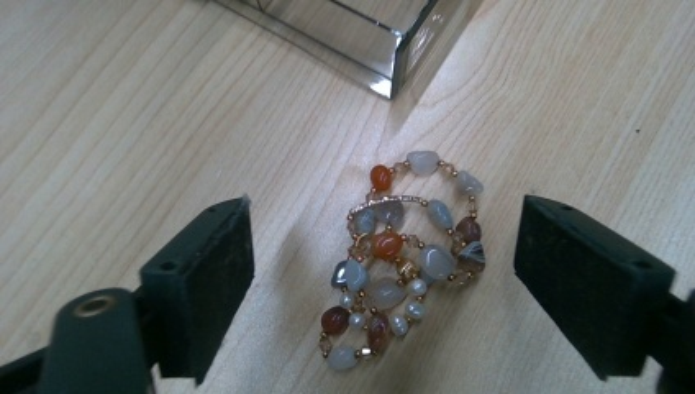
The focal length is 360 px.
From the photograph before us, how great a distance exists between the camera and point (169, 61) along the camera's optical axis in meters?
0.146

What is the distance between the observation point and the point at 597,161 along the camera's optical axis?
0.397 feet

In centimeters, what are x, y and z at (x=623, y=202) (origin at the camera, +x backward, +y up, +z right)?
(-11.7, -0.2, 9.2)

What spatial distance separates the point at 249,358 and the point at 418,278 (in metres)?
0.061

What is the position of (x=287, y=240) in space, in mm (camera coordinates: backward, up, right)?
(-125, -15, -21)

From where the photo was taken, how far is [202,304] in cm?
6.7

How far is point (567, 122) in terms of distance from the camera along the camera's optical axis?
12.5 centimetres

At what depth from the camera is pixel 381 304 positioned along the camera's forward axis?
11.4cm

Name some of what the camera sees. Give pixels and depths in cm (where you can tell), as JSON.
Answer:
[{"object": "beaded bracelet", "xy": [405, 266]}, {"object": "table", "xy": [123, 123], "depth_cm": 14.1}, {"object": "clear box", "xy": [386, 50]}]

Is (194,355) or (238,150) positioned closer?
(194,355)

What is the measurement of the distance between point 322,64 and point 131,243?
98 millimetres

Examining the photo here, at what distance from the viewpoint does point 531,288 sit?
3.48 inches

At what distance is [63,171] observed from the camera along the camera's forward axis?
0.139 meters

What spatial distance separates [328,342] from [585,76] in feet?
0.429

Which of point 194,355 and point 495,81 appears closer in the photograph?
point 194,355

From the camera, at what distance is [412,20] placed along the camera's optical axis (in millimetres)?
140

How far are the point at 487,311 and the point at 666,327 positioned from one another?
0.184 feet

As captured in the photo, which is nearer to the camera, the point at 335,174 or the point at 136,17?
the point at 335,174
